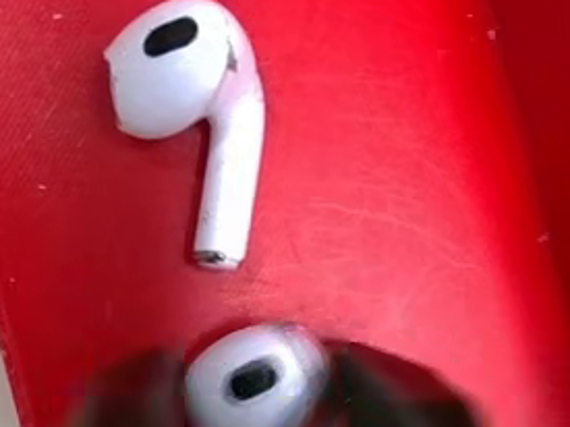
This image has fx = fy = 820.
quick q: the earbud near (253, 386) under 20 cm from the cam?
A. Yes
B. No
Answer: A
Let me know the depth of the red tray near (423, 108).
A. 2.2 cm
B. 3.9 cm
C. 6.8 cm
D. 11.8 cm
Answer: D
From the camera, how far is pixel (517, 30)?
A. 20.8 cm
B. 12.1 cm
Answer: B
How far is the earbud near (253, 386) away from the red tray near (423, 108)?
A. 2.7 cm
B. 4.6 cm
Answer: B
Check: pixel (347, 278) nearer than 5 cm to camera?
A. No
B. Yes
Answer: A
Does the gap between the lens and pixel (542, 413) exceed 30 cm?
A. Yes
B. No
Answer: B
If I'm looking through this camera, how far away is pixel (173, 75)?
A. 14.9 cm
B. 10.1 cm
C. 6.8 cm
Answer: B
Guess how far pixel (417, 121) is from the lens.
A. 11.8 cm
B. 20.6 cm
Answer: A
